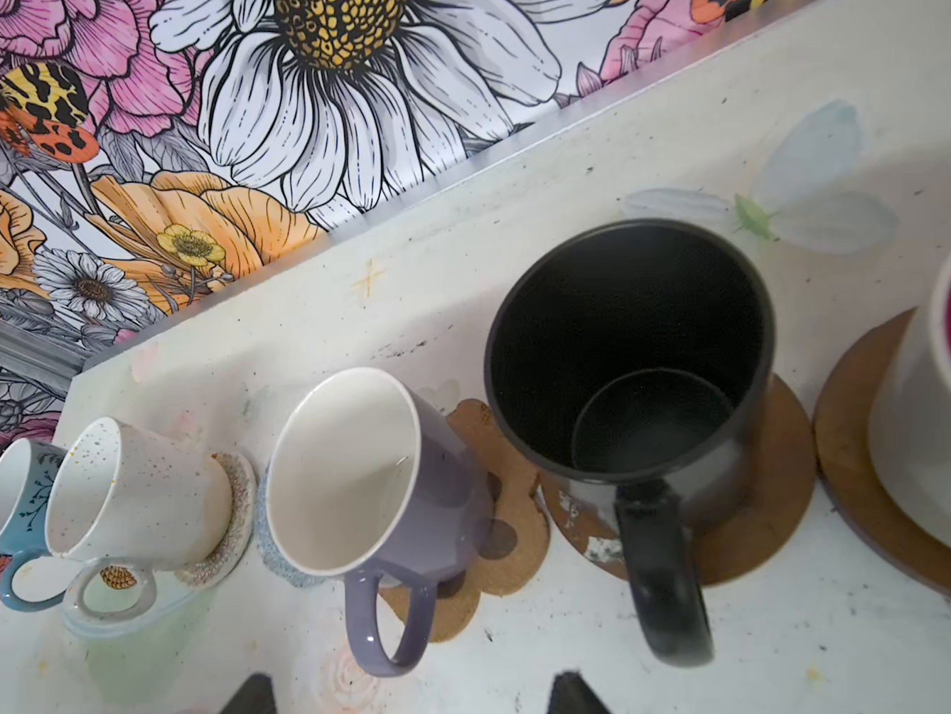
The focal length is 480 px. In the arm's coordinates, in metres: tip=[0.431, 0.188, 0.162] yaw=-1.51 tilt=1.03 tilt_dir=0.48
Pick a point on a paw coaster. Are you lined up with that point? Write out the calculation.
Paw coaster: at (491, 565)
Spot straight below the gripper: (596, 678)
Offset right in the image ≈ -0.043 m
Offset up in the image ≈ 0.049 m
Image right, in the arm's axes = (cos(yaw), sin(yaw)) = (cos(-1.51), sin(-1.51)) = (0.061, -0.998)
Image up, in the arm's axes = (-sin(yaw), cos(yaw)) = (0.998, 0.061)
Move = offset right · image right + offset up · image up = -0.043 · (0.061, -0.998) + 0.049 · (0.998, 0.061) = (0.046, 0.046) m
Goal = tip + move = (0.431, 0.188) + (0.046, 0.046) = (0.477, 0.234) m
Distance to move = √(0.046² + 0.046²) = 0.065 m
Lined up (within 0.02 m)? 0.065 ≥ 0.02, so no
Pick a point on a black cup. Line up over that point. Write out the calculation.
Black cup: at (628, 360)
Spot straight below the gripper: (596, 678)
Offset right in the image ≈ 0.042 m
Offset up in the image ≈ 0.122 m
Image right, in the arm's axes = (cos(yaw), sin(yaw)) = (cos(-1.51), sin(-1.51)) = (0.061, -0.998)
Image up, in the arm's axes = (-sin(yaw), cos(yaw)) = (0.998, 0.061)
Move = offset right · image right + offset up · image up = 0.042 · (0.061, -0.998) + 0.122 · (0.998, 0.061) = (0.124, -0.034) m
Goal = tip + move = (0.431, 0.188) + (0.124, -0.034) = (0.555, 0.154) m
Distance to move = √(0.124² + (-0.034)²) = 0.129 m
Lined up before the move (within 0.02 m)? 0.129 ≥ 0.02, so no
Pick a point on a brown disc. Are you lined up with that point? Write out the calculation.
Brown disc: at (775, 493)
Spot straight below the gripper: (596, 678)
Offset right in the image ≈ 0.082 m
Offset up in the image ≈ 0.062 m
Image right, in the arm's axes = (cos(yaw), sin(yaw)) = (cos(-1.51), sin(-1.51)) = (0.061, -0.998)
Image up, in the arm's axes = (-sin(yaw), cos(yaw)) = (0.998, 0.061)
Move = offset right · image right + offset up · image up = 0.082 · (0.061, -0.998) + 0.062 · (0.998, 0.061) = (0.067, -0.078) m
Goal = tip + move = (0.431, 0.188) + (0.067, -0.078) = (0.498, 0.110) m
Distance to move = √(0.067² + (-0.078)²) = 0.103 m
Lined up (within 0.02 m)? 0.103 ≥ 0.02, so no
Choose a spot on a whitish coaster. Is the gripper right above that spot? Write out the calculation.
Whitish coaster: at (236, 521)
Spot straight below the gripper: (596, 678)
Offset right in the image ≈ -0.249 m
Offset up in the image ≈ 0.098 m
Image right, in the arm's axes = (cos(yaw), sin(yaw)) = (cos(-1.51), sin(-1.51)) = (0.061, -0.998)
Image up, in the arm's axes = (-sin(yaw), cos(yaw)) = (0.998, 0.061)
Move = offset right · image right + offset up · image up = -0.249 · (0.061, -0.998) + 0.098 · (0.998, 0.061) = (0.083, 0.254) m
Goal = tip + move = (0.431, 0.188) + (0.083, 0.254) = (0.514, 0.442) m
Distance to move = √(0.083² + 0.254²) = 0.267 m
Lined up (within 0.02 m)? 0.267 ≥ 0.02, so no
